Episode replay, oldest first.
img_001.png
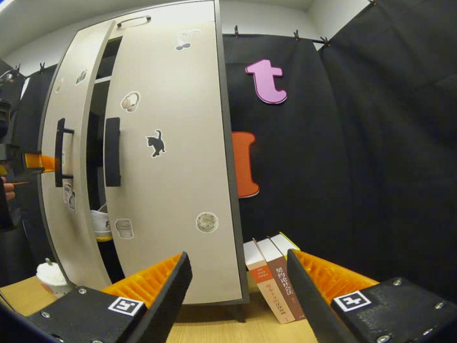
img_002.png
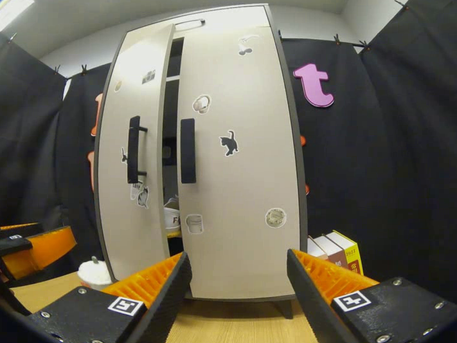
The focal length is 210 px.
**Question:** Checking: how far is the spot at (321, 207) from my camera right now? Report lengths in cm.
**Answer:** Roughly 84.5 centimetres

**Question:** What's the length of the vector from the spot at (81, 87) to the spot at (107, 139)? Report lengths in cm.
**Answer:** Roughly 72.8 centimetres

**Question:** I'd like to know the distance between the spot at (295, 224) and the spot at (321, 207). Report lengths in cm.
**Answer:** Roughly 52.9 centimetres

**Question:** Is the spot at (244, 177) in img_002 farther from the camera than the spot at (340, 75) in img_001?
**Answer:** Nope

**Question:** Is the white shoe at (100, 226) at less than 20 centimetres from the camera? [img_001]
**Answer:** Nope

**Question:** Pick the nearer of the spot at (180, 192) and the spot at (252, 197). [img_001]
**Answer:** The spot at (180, 192)

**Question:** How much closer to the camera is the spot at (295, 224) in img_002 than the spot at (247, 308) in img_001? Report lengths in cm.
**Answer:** 8.8 centimetres

